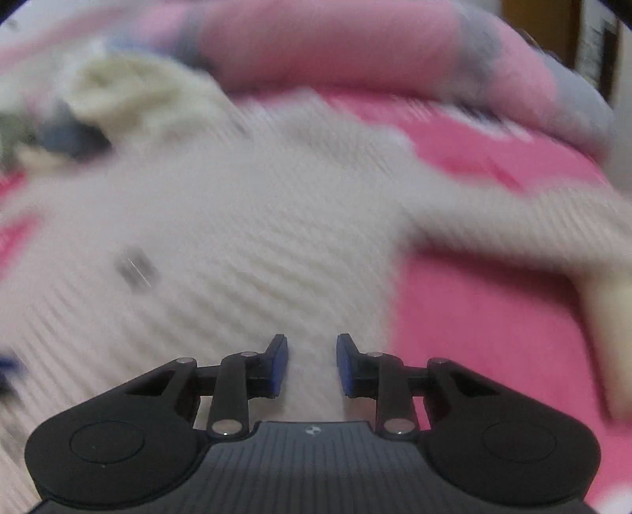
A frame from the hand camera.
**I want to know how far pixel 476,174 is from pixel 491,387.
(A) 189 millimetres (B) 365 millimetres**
(B)

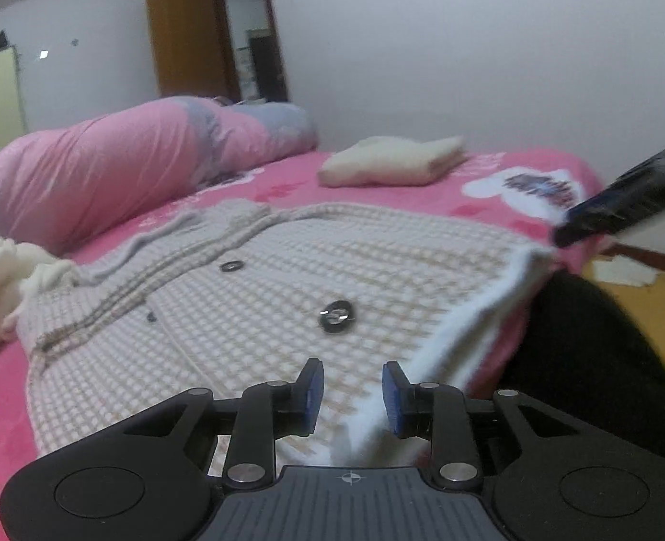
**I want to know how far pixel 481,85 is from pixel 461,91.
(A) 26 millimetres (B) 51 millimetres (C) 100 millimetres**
(C)

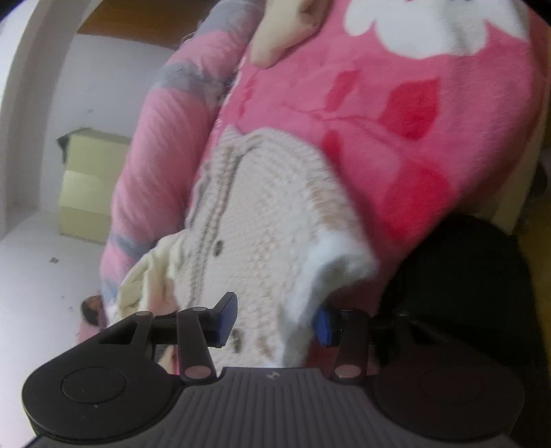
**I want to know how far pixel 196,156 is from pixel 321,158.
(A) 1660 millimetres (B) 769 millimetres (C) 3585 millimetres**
(B)

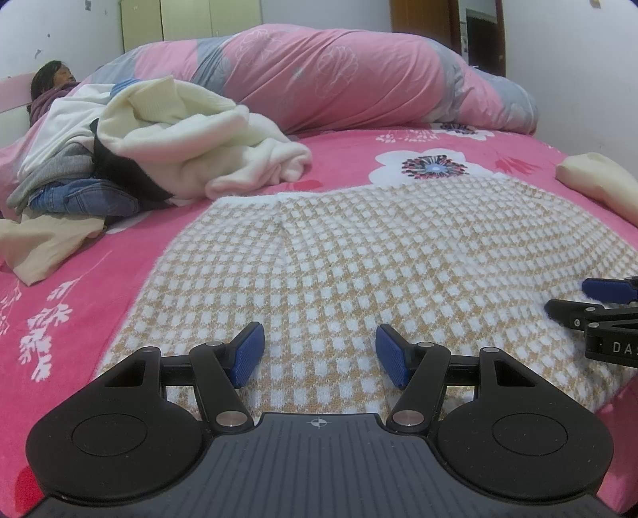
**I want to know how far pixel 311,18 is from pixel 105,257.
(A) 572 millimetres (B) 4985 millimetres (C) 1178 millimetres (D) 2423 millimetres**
(D)

